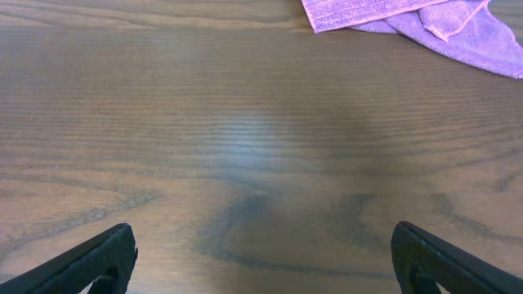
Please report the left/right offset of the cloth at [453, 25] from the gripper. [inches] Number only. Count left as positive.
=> -7.7
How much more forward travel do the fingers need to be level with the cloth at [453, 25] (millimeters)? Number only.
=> 223
